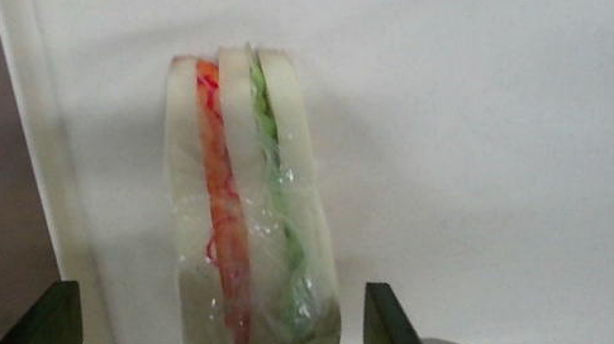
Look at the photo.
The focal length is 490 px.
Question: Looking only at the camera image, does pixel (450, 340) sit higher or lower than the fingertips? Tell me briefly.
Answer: In the camera image, pixel (450, 340) appears lower than the fingertips.

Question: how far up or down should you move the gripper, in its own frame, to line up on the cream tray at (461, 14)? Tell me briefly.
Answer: Shift 9 centimetres up.

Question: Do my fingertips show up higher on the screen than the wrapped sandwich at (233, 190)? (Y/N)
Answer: N.

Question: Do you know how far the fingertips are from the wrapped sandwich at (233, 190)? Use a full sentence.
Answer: From the fingertips, the distance to the wrapped sandwich at (233, 190) comes to 3 centimetres.

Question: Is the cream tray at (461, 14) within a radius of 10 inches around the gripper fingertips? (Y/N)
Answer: Y.

